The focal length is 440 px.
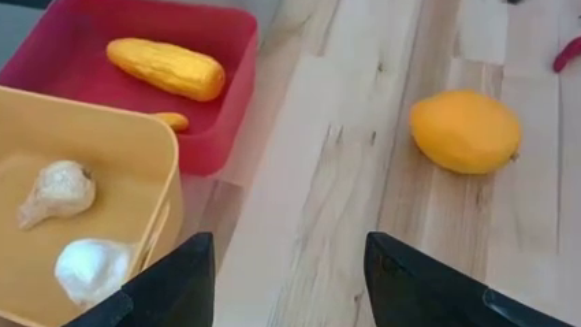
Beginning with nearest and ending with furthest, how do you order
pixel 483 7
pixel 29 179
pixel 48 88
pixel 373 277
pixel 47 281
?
pixel 373 277
pixel 47 281
pixel 29 179
pixel 48 88
pixel 483 7

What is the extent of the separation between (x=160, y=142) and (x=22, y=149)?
5.71 inches

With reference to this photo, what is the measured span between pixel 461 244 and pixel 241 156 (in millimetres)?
176

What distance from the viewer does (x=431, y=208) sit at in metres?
0.335

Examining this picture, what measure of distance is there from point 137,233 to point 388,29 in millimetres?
295

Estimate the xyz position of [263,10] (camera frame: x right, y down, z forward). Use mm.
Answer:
(-25, -132, 386)

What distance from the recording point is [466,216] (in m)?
0.331

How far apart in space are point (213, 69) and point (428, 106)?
169mm

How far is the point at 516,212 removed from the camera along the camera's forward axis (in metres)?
0.333

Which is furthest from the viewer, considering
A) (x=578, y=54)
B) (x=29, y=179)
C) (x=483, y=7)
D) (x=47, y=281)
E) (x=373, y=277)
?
(x=483, y=7)

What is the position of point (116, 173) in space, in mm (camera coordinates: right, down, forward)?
(-137, 8, 338)

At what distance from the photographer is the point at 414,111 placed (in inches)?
13.60

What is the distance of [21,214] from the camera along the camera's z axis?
0.316m

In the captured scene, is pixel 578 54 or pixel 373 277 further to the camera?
pixel 578 54

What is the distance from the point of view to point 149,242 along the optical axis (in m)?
0.254

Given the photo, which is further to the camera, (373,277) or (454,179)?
(454,179)

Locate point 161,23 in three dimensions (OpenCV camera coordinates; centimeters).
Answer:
(-11.2, -12.0, 37.8)

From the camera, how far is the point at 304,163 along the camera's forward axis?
357 mm

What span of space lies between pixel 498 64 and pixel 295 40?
18.0 centimetres

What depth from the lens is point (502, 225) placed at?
12.92 inches

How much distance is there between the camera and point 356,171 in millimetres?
352

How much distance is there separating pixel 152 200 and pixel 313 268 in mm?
133
